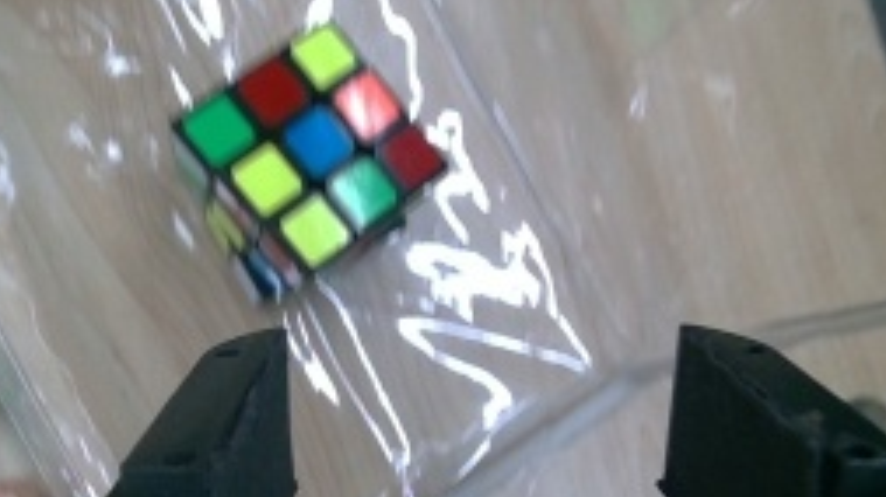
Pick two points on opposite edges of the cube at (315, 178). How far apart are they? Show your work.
Real size ~ 5.6 cm
Edges: (247, 74), (361, 247)
Size in the image = sqrt((361 - 247)**2 + (247 - 74)**2) = 207 px
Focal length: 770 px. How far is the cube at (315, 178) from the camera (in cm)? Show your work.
Distance = focal length * real size / size in the image = 770 * 5.6 / 207 = 20.8 cm
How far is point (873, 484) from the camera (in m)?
0.07
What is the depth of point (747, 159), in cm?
32.0
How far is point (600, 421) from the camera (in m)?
0.29
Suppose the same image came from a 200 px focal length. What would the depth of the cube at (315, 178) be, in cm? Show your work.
Distance = focal length * real size / size in the image = 200 * 5.6 / 207 = 5.4 cm
